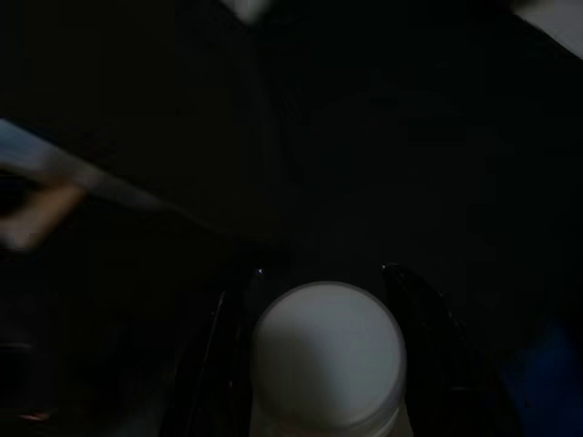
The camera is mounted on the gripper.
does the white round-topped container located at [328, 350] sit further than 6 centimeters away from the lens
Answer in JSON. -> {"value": true}
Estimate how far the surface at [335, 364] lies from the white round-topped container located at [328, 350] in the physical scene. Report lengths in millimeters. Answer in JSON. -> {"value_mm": 3}
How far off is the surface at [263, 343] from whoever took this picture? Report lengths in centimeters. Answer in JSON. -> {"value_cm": 8.2}
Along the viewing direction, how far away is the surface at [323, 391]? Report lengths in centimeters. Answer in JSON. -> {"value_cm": 7.5}
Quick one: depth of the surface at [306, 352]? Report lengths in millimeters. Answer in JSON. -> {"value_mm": 80}
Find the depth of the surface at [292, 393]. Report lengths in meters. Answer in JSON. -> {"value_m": 0.075}
